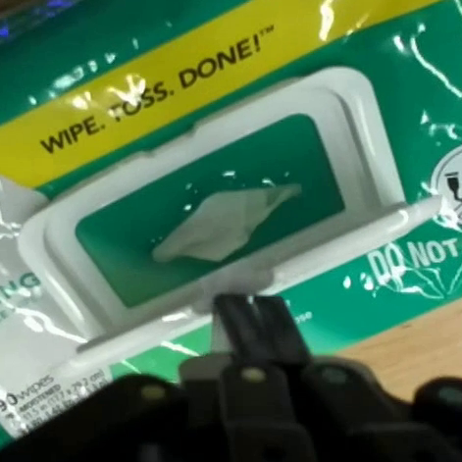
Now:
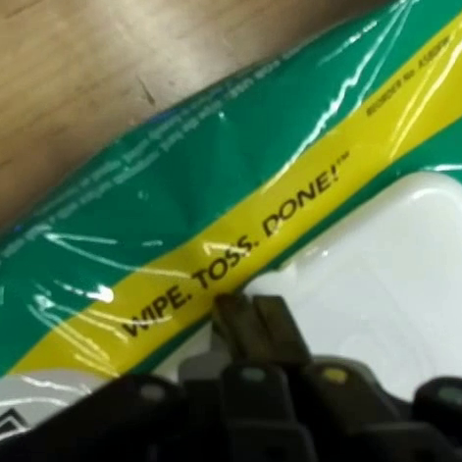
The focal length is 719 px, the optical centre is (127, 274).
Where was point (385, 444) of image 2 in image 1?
on the gripper
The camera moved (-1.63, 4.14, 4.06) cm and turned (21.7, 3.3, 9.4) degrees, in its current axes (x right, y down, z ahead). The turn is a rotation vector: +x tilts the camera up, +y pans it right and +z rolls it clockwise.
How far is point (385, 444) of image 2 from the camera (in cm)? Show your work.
Same point in image 1: it moves with the camera, so can't triangulate
Depth by eye ≈ 10.1 cm
